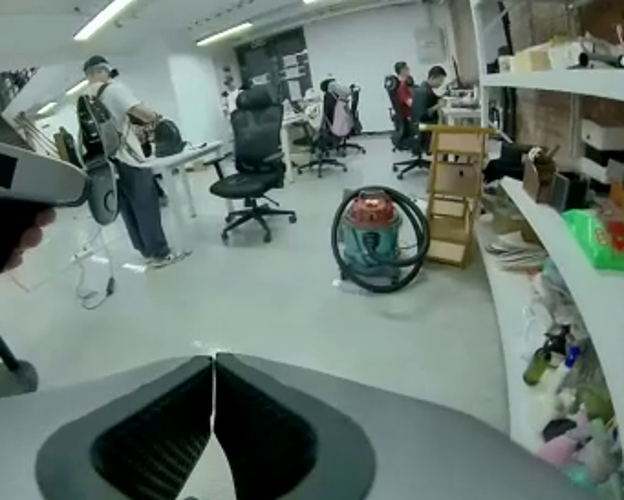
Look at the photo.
I want to know how far the point at 407,306 is from the camera. Use feet.
Answer:
4.8
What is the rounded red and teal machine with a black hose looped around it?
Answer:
It is a vacuum cleaner.
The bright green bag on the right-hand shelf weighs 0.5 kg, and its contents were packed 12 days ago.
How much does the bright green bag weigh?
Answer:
0.5 kg
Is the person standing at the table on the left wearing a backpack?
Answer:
Yes, a dark one.
depth from camera for the vacuum cleaner @ 374,233
Use feet.
Answer:
5.0
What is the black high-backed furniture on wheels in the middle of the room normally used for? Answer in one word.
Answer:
Sitting
Farther one, the point at 432,8 or the point at 418,187?
Answer:
point at 432,8
